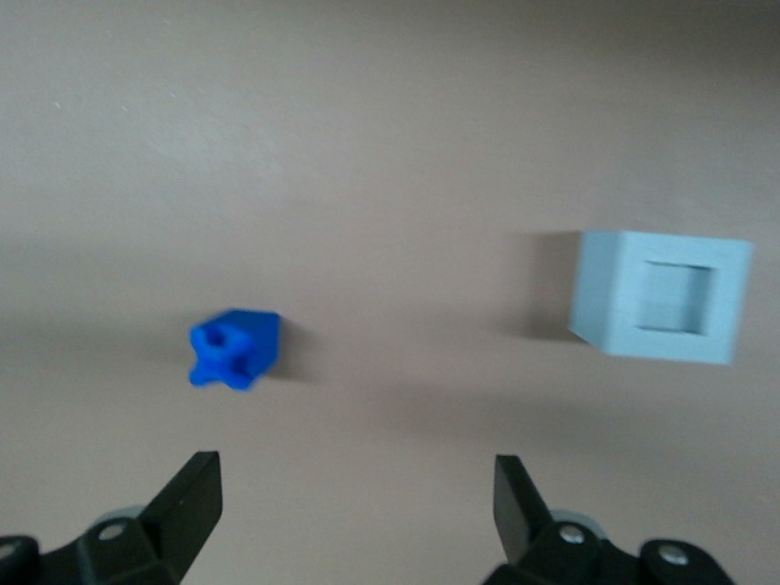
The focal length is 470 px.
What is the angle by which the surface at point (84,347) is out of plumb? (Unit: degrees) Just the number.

90

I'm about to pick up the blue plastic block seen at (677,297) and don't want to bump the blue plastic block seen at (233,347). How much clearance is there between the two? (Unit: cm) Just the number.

25.4

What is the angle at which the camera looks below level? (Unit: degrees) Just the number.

82

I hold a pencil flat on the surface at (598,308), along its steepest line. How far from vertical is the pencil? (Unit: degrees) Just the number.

2

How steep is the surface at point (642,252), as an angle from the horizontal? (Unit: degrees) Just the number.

18

